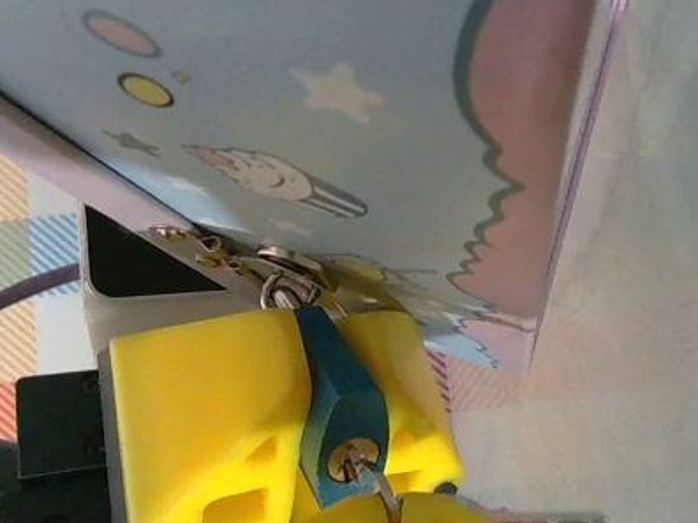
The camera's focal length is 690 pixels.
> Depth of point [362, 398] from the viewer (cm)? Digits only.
9.5
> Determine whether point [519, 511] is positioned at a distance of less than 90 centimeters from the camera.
yes
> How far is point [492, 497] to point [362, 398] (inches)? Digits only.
17.9
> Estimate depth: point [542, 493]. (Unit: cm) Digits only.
36.9
